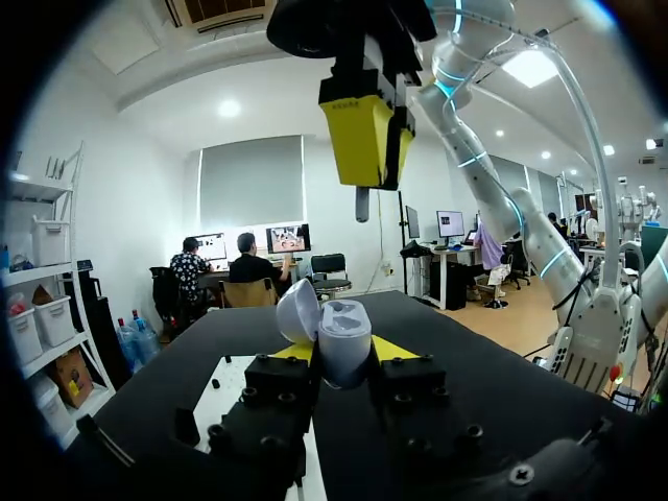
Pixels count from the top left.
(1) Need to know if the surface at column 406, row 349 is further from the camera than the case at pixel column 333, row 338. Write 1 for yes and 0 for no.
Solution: 1
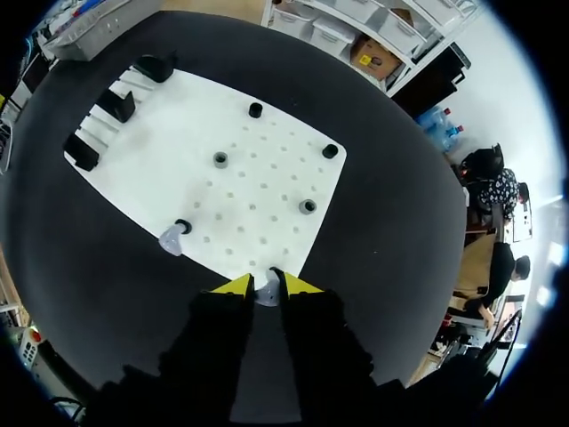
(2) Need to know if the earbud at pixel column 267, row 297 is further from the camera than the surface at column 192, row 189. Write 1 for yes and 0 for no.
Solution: 0
